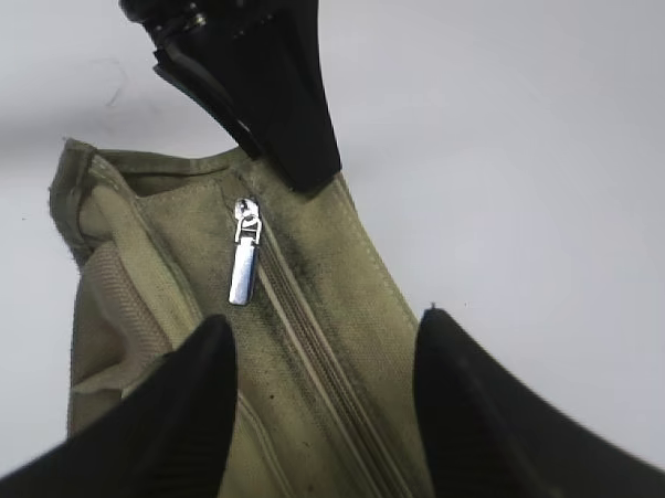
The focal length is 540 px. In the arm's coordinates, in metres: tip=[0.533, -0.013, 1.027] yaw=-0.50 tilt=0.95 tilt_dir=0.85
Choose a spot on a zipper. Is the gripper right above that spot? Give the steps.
Zipper: at (383, 479)
Where the gripper would land: (269, 412)
Offset right in the image ≈ 0.038 m
Offset up in the image ≈ -0.019 m
Image right, in the arm's axes = (cos(yaw), sin(yaw)) = (cos(-0.50), sin(-0.50)) = (0.878, -0.479)
Image up, in the arm's axes = (-sin(yaw), cos(yaw)) = (0.479, 0.878)
Move = offset right × image right + offset up × image up = 0.038 × (0.878, -0.479) + (-0.019) × (0.479, 0.878) = (0.024, -0.035) m
Target = tip + move = (0.533, -0.013) + (0.024, -0.035) = (0.557, -0.048) m
Length of the move = √(0.024² + (-0.035)²) = 0.042 m
Lined up (within 0.02 m)? 0.042 ≥ 0.02, so no
